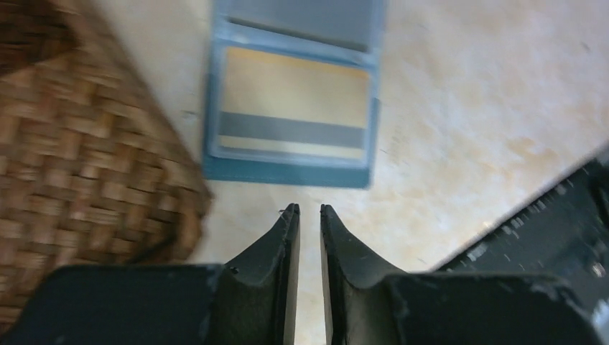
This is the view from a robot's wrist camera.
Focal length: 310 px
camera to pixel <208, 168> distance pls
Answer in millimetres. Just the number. 174
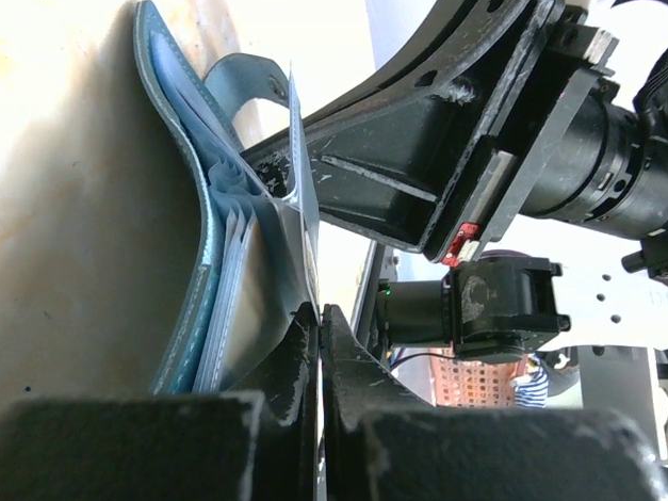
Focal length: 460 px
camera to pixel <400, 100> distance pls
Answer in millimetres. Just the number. 162
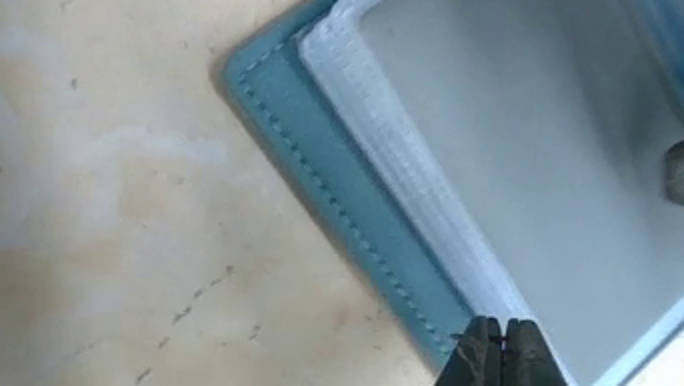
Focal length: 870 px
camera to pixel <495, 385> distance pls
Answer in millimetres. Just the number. 112
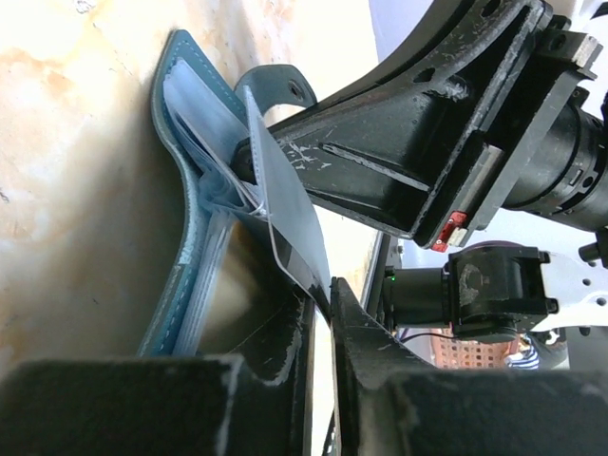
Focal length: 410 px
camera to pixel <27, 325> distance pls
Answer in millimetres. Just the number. 95
